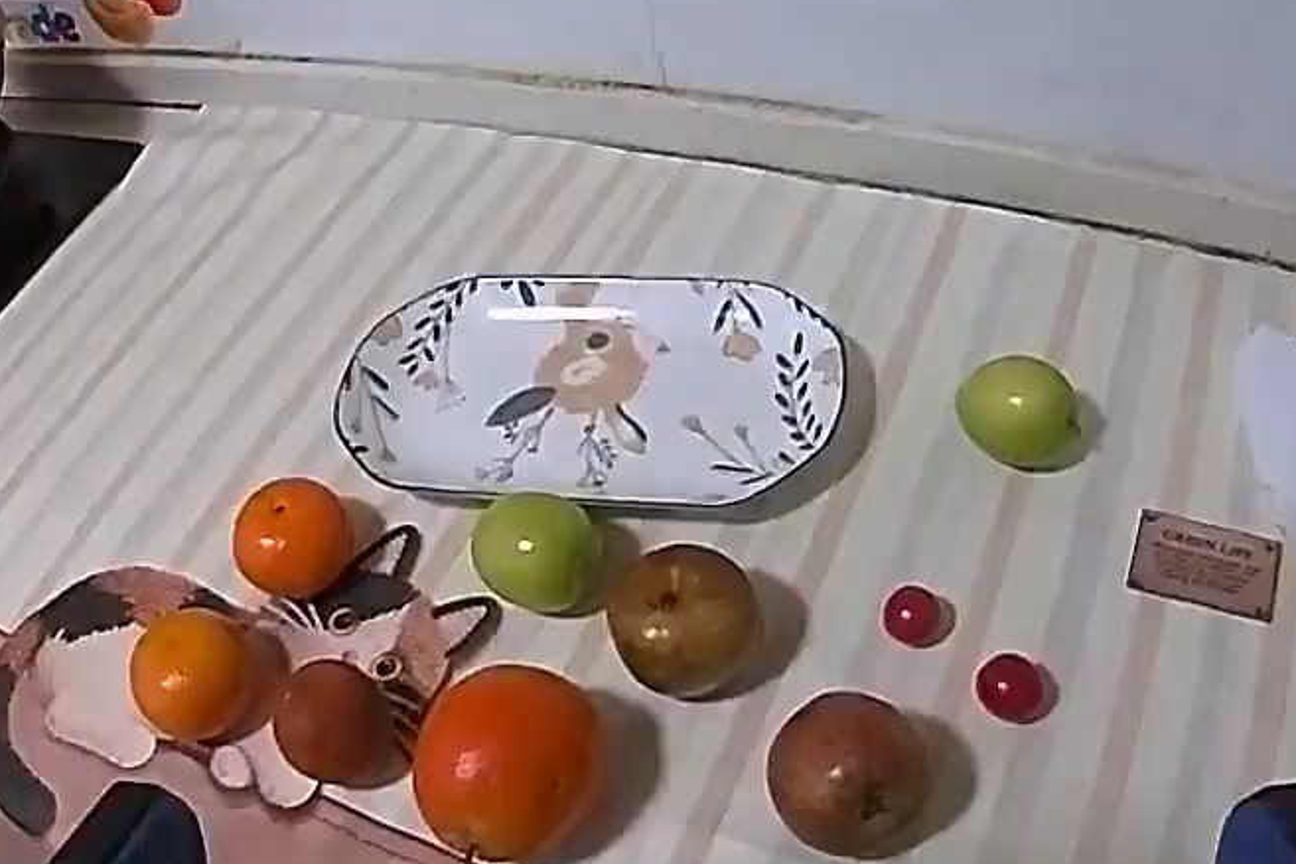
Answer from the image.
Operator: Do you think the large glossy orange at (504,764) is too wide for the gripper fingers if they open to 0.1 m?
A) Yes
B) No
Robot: B
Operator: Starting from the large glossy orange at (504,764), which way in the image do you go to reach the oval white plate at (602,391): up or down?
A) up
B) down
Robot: A
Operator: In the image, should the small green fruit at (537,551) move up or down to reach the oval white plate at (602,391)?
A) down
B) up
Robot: B
